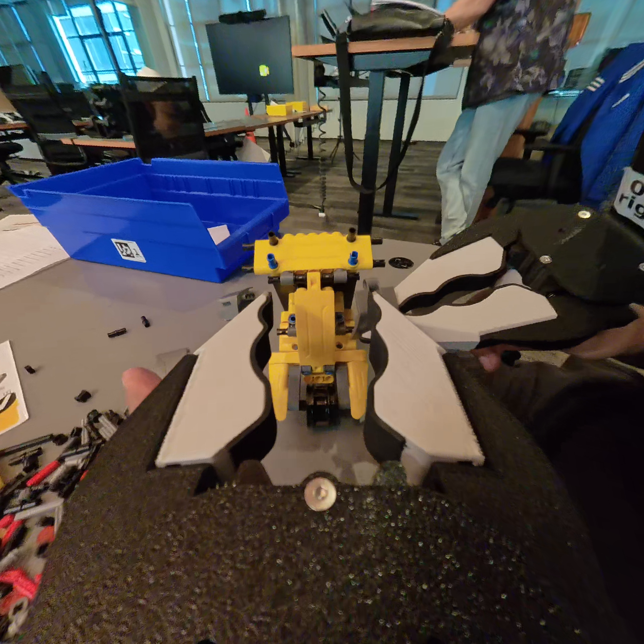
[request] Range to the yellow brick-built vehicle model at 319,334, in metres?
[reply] Roughly 0.155 metres
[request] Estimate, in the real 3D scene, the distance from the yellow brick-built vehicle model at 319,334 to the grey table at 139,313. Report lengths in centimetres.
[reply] Roughly 25.5 centimetres
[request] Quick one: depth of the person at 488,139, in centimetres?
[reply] Roughly 135.7 centimetres
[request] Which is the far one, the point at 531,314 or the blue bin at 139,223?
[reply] The blue bin at 139,223
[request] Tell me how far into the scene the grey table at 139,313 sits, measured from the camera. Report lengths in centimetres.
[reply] Roughly 30.6 centimetres
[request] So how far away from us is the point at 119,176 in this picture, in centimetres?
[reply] Roughly 46.3 centimetres
